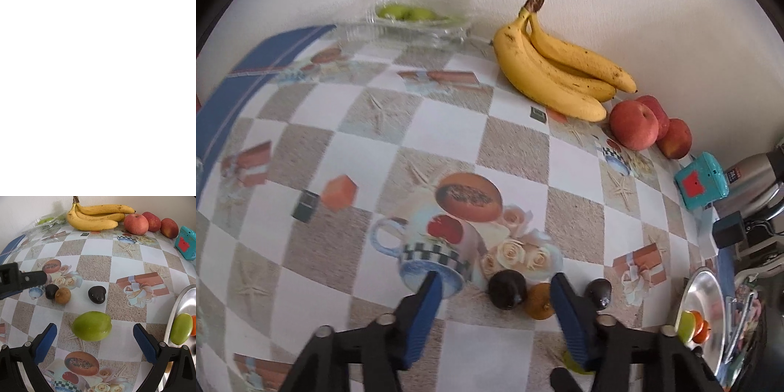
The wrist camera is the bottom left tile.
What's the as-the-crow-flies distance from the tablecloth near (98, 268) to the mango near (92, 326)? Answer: Taking depth into account, the tablecloth near (98, 268) and the mango near (92, 326) are 11.0 centimetres apart.
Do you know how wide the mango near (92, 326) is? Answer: For the mango near (92, 326), the width is 5.2 centimetres.
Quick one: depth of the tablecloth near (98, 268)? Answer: Looking through the camera, the tablecloth near (98, 268) is about 17.2 centimetres away.
